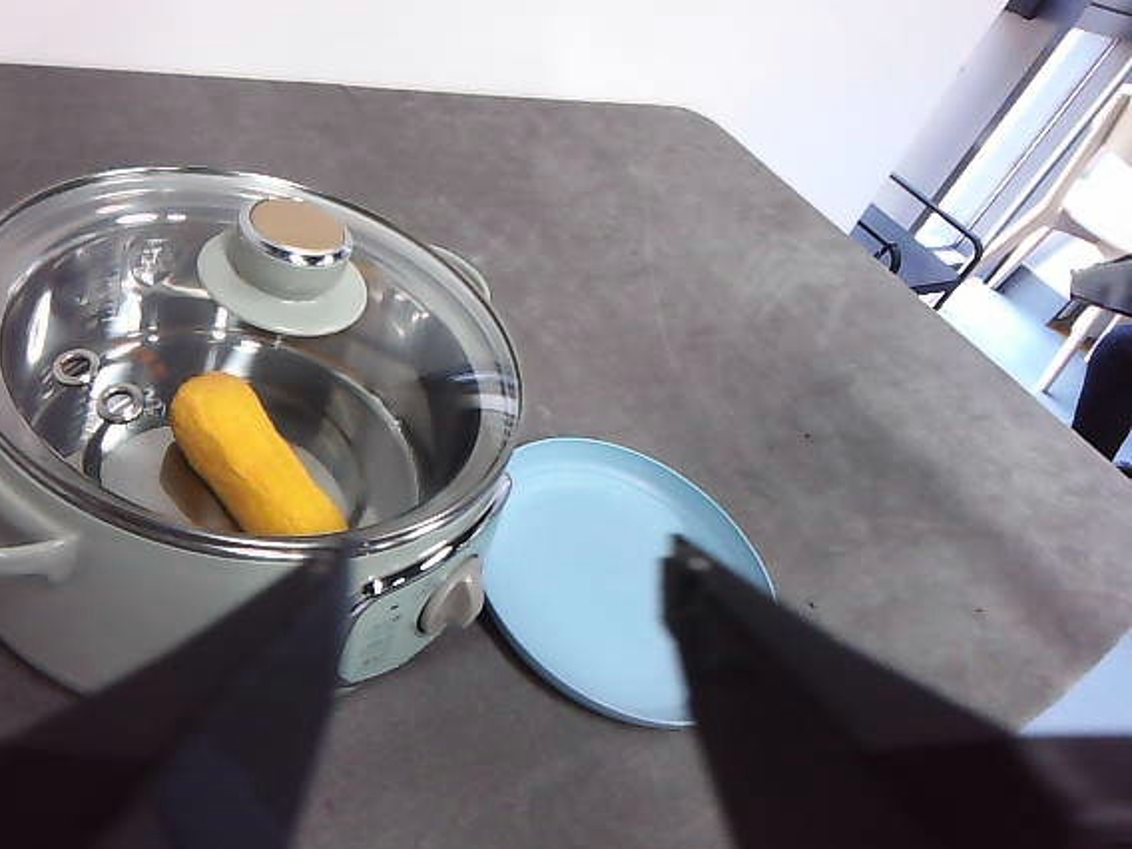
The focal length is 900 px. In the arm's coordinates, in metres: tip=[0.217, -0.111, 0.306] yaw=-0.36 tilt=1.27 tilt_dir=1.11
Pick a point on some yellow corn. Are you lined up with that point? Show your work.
Yellow corn: pixel (256, 453)
Where the gripper would land if lowered straight down: below the picture
Offset right in the picture: about -0.051 m
Offset up in the picture: about 0.213 m
Picture right, in the arm's axes = (cos(yaw), sin(yaw)) = (cos(-0.36), sin(-0.36)) = (0.936, -0.352)
Picture up, in the arm's axes = (-sin(yaw), cos(yaw)) = (0.352, 0.936)
Move = offset right * picture right + offset up * picture up = -0.051 * (0.936, -0.352) + 0.213 * (0.352, 0.936) = (0.027, 0.217) m
Target = tip + move = (0.217, -0.111) + (0.027, 0.217) = (0.244, 0.106) m
Length of the move = sqrt(0.027^2 + 0.217^2) = 0.219 m
Lined up (within 0.02 m)? 0.219 >= 0.02, so no
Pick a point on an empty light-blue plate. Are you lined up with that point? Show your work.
Empty light-blue plate: pixel (602, 570)
Where the gripper would land if lowered straight down: below the picture
Offset right in the picture: about 0.158 m
Offset up in the picture: about 0.268 m
Picture right, in the arm's axes = (cos(yaw), sin(yaw)) = (cos(-0.36), sin(-0.36)) = (0.936, -0.352)
Picture up, in the arm's axes = (-sin(yaw), cos(yaw)) = (0.352, 0.936)
Move = offset right * picture right + offset up * picture up = 0.158 * (0.936, -0.352) + 0.268 * (0.352, 0.936) = (0.242, 0.195) m
Target = tip + move = (0.217, -0.111) + (0.242, 0.195) = (0.459, 0.084) m
Length of the move = sqrt(0.242^2 + 0.195^2) = 0.311 m
Lined up (within 0.02 m)? 0.311 >= 0.02, so no
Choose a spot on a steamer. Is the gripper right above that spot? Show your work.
Steamer: pixel (158, 563)
Where the gripper would land if lowered straight down: below the picture
Offset right in the picture: about -0.069 m
Offset up in the picture: about 0.117 m
Picture right, in the arm's axes = (cos(yaw), sin(yaw)) = (cos(-0.36), sin(-0.36)) = (0.936, -0.352)
Picture up, in the arm's axes = (-sin(yaw), cos(yaw)) = (0.352, 0.936)
Move = offset right * picture right + offset up * picture up = -0.069 * (0.936, -0.352) + 0.117 * (0.352, 0.936) = (-0.023, 0.134) m
Target = tip + move = (0.217, -0.111) + (-0.023, 0.134) = (0.194, 0.023) m
Length of the move = sqrt((-0.023)^2 + 0.134^2) = 0.136 m
Lined up (within 0.02 m)? 0.136 >= 0.02, so no
